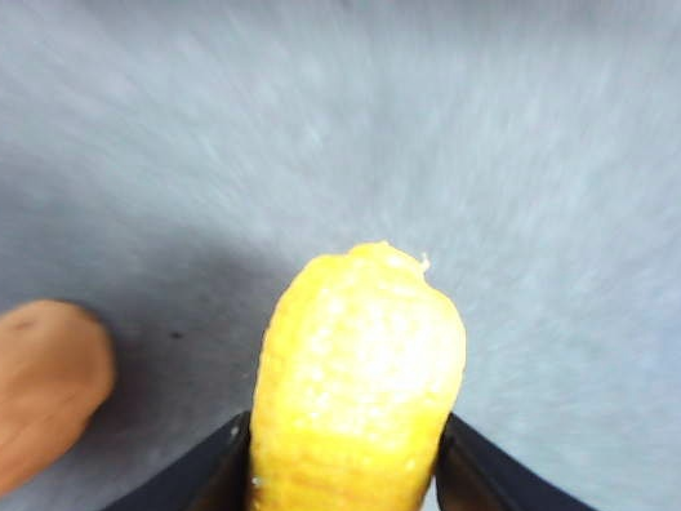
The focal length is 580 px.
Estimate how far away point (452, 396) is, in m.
0.107
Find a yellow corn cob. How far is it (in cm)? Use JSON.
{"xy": [363, 355], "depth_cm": 9.6}
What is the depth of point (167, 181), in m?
0.295
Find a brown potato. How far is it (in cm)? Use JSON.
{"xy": [10, 399], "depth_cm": 22.4}
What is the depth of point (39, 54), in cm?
31.6
